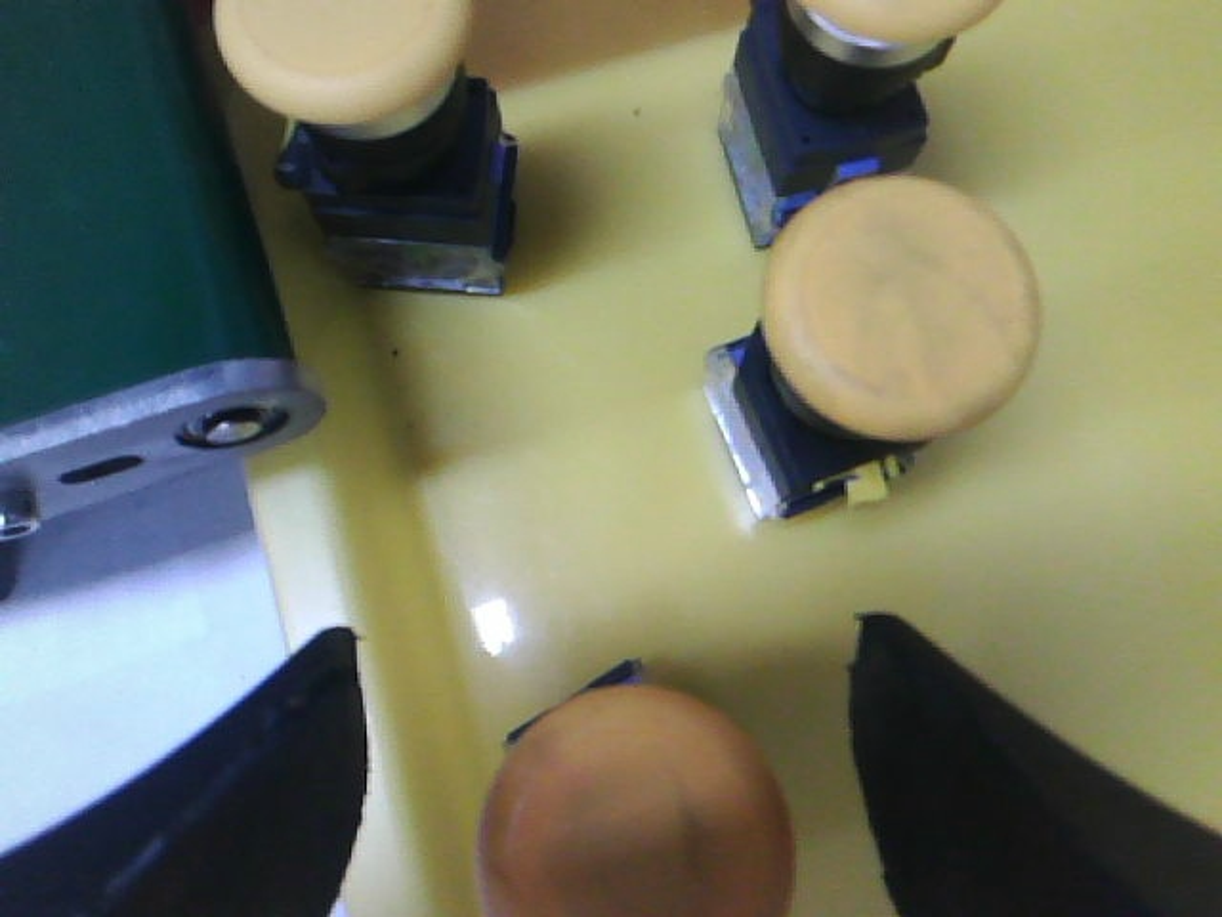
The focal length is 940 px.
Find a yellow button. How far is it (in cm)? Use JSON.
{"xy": [902, 300], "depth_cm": 12.9}
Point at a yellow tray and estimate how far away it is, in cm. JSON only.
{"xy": [510, 497], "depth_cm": 19.8}
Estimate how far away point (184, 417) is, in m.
0.134
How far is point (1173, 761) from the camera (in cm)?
18.6
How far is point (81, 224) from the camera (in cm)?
13.7
